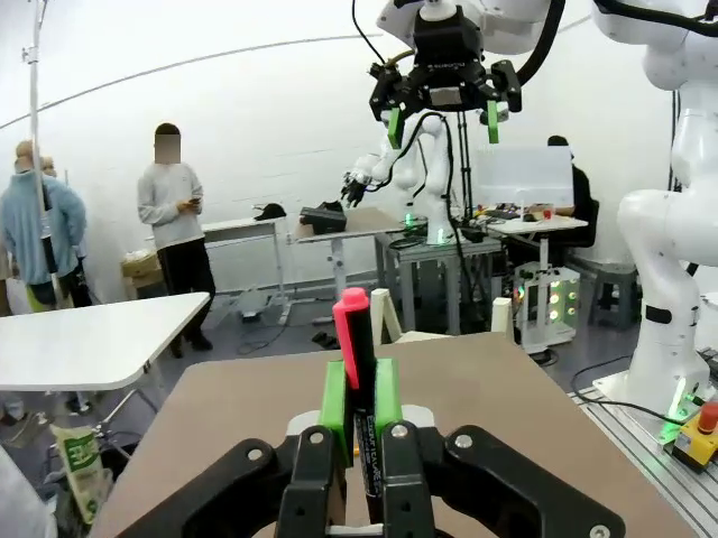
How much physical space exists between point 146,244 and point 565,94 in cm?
466.4

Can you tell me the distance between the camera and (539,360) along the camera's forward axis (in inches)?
94.54

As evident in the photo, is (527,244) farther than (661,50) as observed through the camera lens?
Yes

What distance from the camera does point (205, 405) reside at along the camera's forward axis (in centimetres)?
57.6

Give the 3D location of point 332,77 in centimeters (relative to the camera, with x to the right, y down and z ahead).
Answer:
(-27.6, -199.0, 371.0)

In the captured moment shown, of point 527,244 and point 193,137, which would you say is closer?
point 527,244

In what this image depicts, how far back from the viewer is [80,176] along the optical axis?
3.642 metres

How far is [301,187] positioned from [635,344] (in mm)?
3274

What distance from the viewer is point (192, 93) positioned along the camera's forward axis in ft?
11.780

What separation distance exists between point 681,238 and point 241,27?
13.823 feet

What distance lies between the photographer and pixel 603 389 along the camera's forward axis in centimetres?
70.3

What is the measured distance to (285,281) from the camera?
418.4 cm

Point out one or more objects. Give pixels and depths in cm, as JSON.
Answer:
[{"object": "pen", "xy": [358, 359], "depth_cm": 13.9}]

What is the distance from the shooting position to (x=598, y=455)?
383 millimetres

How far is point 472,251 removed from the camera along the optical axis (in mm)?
2306

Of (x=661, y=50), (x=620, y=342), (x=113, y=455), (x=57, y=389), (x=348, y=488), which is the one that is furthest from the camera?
(x=620, y=342)

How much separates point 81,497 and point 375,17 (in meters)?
4.439

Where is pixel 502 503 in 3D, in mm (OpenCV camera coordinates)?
(35, 57, 87)
